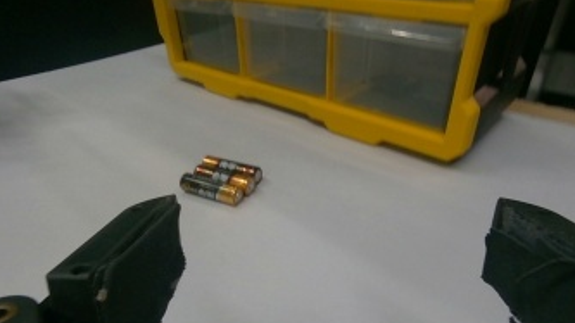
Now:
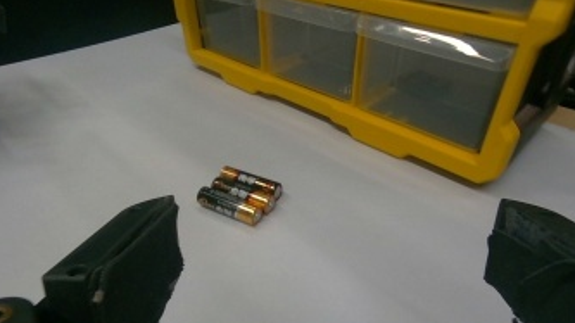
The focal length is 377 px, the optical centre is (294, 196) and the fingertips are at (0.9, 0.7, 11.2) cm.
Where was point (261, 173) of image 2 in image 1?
[241, 159]
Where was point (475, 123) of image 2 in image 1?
[441, 107]
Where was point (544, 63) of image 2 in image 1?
[496, 50]
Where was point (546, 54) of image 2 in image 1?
[496, 39]
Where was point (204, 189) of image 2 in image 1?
[187, 175]
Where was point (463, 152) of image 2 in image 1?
[431, 133]
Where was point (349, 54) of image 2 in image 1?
[321, 52]
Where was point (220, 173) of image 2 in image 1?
[202, 162]
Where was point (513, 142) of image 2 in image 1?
[475, 117]
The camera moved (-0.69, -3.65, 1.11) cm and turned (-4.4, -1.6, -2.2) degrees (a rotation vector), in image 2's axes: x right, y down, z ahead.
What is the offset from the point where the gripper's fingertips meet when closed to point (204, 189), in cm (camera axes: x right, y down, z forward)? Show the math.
Match in image 1: (187, 175)
Lens distortion: small
Without the rotation = (187, 175) rotated by (4.4, 1.6, 2.2) degrees = (199, 142)
Disparity in y = 142 - 189 = -47 px
Pixels from centre = 142 - 196 = -54 px
Depth = (focal length · move down - pixels from centre · move ahead) / disparity = (377 · (-3.65) - (-54) · 1.11) / (-47) = (-1376.05 - (-59.94)) / (-47) = -1316.11 / (-47) = 28.0 cm
Right of the camera = (x - centre x) · depth / focal length = (204 - 294) · 28.0 / 377 = -6.7 cm
Down from the camera = (y - centre y) · depth / focal length = (189 - 196) · 28.0 / 377 = -0.5 cm
Offset = (right, down, depth) - fingertips = (-6.7, -0.5, 28.0) - (0.9, 0.7, 11.2) = (-7.6, -1.2, 16.8) cm
Would the fingertips close on that exact spot? no
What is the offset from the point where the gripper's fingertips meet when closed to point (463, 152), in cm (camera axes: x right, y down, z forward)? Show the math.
Match in image 1: (431, 133)
Lens distortion: small
Without the rotation = (431, 133) rotated by (4.4, 1.6, 2.2) degrees = (448, 108)
Disparity in y = 108 - 152 = -44 px
Pixels from centre = 108 - 196 = -88 px
Depth = (focal length · move down - pixels from centre · move ahead) / disparity = (377 · (-3.65) - (-88) · 1.11) / (-44) = (-1376.05 - (-97.68)) / (-44) = -1278.37 / (-44) = 29.1 cm
Right of the camera = (x - centre x) · depth / focal length = (463 - 294) · 29.1 / 377 = 13.0 cm
Down from the camera = (y - centre y) · depth / focal length = (152 - 196) · 29.1 / 377 = -3.4 cm
Offset = (right, down, depth) - fingertips = (13.0, -3.4, 29.1) - (0.9, 0.7, 11.2) = (12.1, -4.1, 17.9) cm
Would the fingertips close on that exact spot? no
